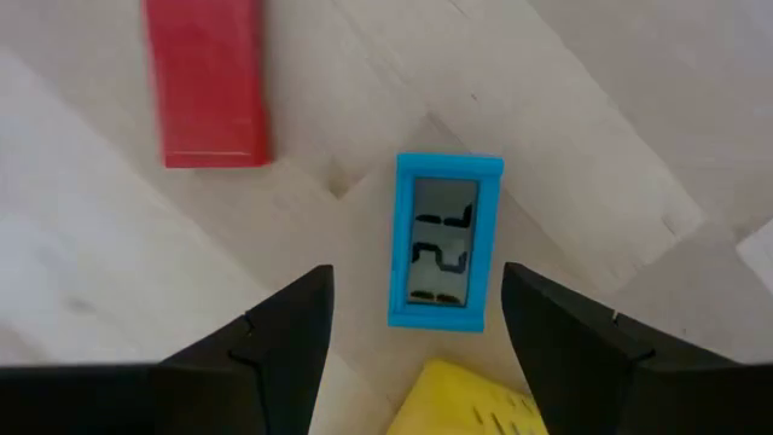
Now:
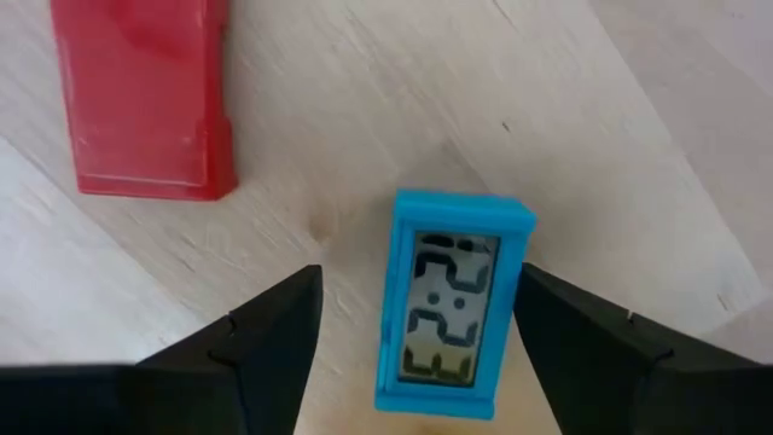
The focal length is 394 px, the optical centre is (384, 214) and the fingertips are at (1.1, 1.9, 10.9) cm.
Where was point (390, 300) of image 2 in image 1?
[397, 236]
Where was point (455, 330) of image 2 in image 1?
[449, 259]
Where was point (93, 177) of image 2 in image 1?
[175, 153]
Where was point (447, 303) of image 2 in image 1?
[441, 237]
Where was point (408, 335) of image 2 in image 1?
[413, 264]
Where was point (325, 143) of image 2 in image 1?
[338, 119]
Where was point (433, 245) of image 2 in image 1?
[427, 190]
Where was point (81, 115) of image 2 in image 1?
[169, 106]
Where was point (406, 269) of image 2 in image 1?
[408, 210]
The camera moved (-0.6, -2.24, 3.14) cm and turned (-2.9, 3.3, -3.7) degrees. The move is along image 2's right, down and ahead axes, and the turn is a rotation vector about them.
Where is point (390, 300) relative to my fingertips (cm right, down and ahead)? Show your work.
In image 1: (397, 236)
Lens distortion: small
Without the rotation = (397, 236) rotated by (2.9, -3.3, 3.7) degrees = (374, 216)
Disparity in y = 216 - 300 = -84 px
Pixels from centre = 216 - 214 = 2 px
Depth = (focal length * move down - pixels from centre * move ahead) / disparity = (394 * (-2.24) - 2 * 3.14) / (-84) = (-882.56 - 6.28) / (-84) = -888.84 / (-84) = 10.6 cm
Right of the camera = (x - centre x) * depth / focal length = (390 - 384) * 10.6 / 394 = 0.2 cm
Down from the camera = (y - centre y) * depth / focal length = (300 - 214) * 10.6 / 394 = 2.3 cm
Offset = (right, down, depth) - fingertips = (0.2, 2.3, 10.6) - (1.1, 1.9, 10.9) = (-0.9, 0.4, -0.3) cm
Would the fingertips close on that exact spot? yes
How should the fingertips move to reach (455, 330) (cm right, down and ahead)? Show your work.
In image 1: (449, 259)
Lens distortion: small
Without the rotation = (449, 259) rotated by (2.9, -3.3, 3.7) degrees = (423, 242)
Disparity in y = 242 - 330 = -88 px
Pixels from centre = 242 - 214 = 28 px
Depth = (focal length * move down - pixels from centre * move ahead) / disparity = (394 * (-2.24) - 28 * 3.14) / (-88) = (-882.56 - 87.92) / (-88) = -970.48 / (-88) = 11.0 cm
Right of the camera = (x - centre x) * depth / focal length = (455 - 384) * 11.0 / 394 = 2.0 cm
Down from the camera = (y - centre y) * depth / focal length = (330 - 214) * 11.0 / 394 = 3.2 cm
Offset = (right, down, depth) - fingertips = (2.0, 3.2, 11.0) - (1.1, 1.9, 10.9) = (0.9, 1.3, 0.1) cm
Would the fingertips close on that exact spot? maybe
